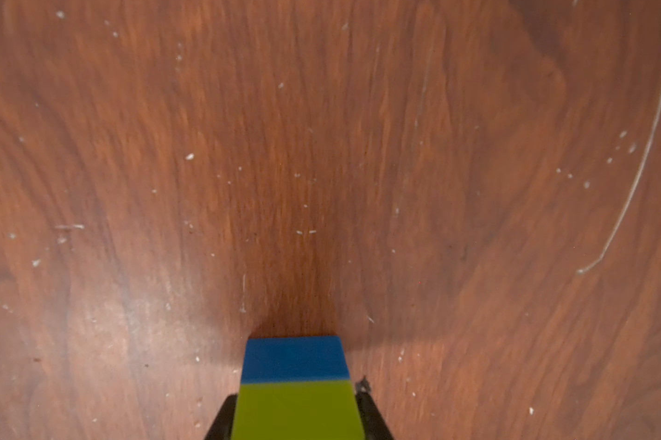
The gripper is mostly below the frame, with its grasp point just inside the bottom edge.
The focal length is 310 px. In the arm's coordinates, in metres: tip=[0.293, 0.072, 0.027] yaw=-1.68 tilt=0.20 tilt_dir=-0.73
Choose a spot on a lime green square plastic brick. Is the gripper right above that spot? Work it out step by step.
Lime green square plastic brick: pixel (296, 433)
Where the gripper would land: (309, 417)
Error right in the image ~ -0.005 m
Error up in the image ~ 0.017 m (as if seen from straight overhead; perspective puts the point's pixel below the landing spot)
Image right, in the arm's axes = (cos(yaw), sin(yaw)) = (cos(-1.68), sin(-1.68)) = (-0.109, -0.994)
Image up, in the arm's axes = (-sin(yaw), cos(yaw)) = (0.994, -0.109)
Move = error right * image right + error up * image up = -0.005 * (-0.109, -0.994) + 0.017 * (0.994, -0.109) = (0.017, 0.003) m
Goal = tip + move = (0.293, 0.072) + (0.017, 0.003) = (0.310, 0.075) m
Distance to move = sqrt(0.017**2 + 0.003**2) = 0.017 m
Lined up (within 0.02 m)? 0.017 < 0.02, so yes
